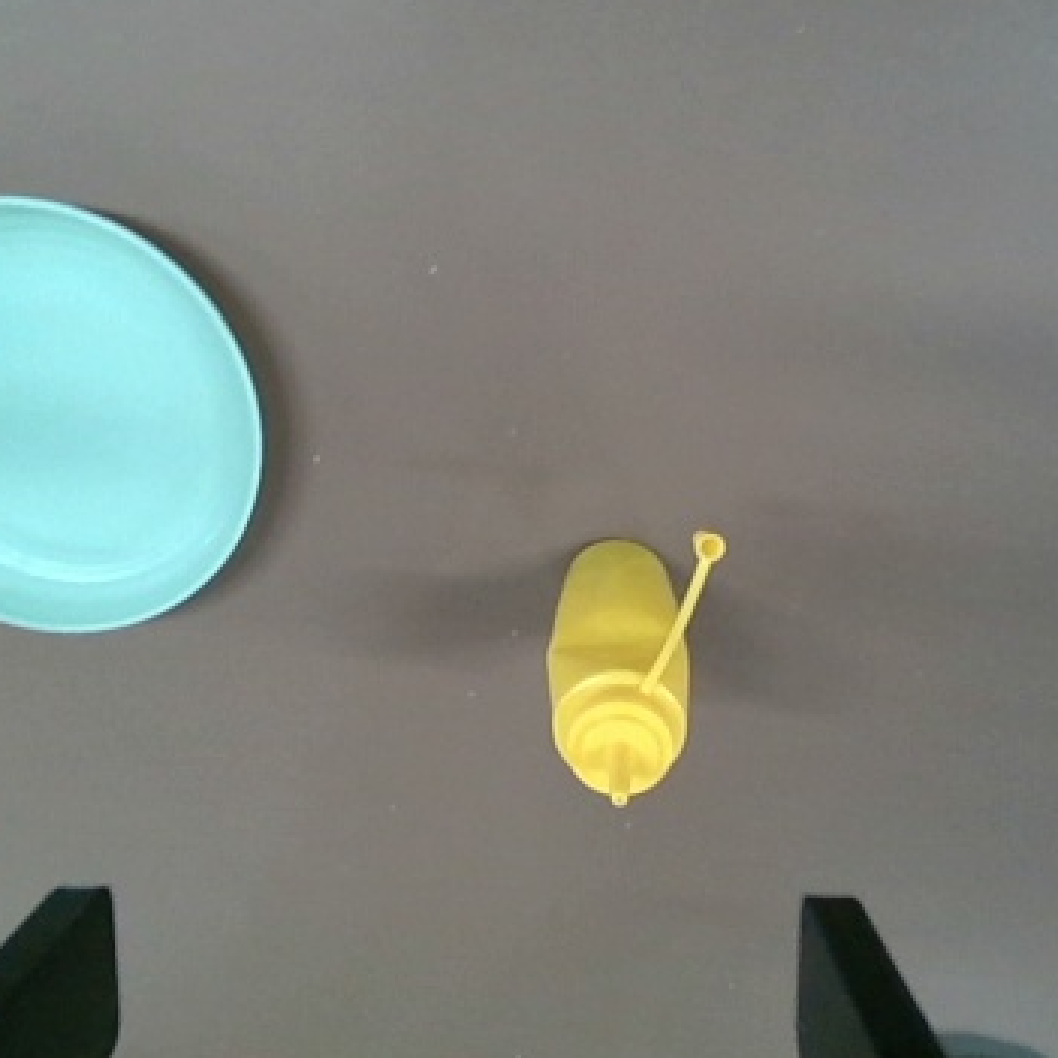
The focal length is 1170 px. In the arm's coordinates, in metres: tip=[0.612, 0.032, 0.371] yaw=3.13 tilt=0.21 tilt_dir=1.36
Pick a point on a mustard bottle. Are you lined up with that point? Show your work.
Mustard bottle: pixel (616, 670)
Where the gripper would land: (544, 366)
Offset right in the image ≈ 0.028 m
Offset up in the image ≈ -0.080 m
Image right, in the arm's axes = (cos(yaw), sin(yaw)) = (cos(3.13), sin(3.13)) = (-1.000, 0.012)
Image up, in the arm's axes = (-sin(yaw), cos(yaw)) = (-0.012, -1.000)
Move = offset right × image right + offset up × image up = 0.028 × (-1.000, 0.012) + (-0.080) × (-0.012, -1.000) = (-0.027, 0.080) m
New position = tip + move = (0.612, 0.032) + (-0.027, 0.080) = (0.585, 0.112) m
Distance to move = √((-0.027)² + 0.080²) = 0.084 m
Lined up (within 0.02 m)? 0.084 ≥ 0.02, so no
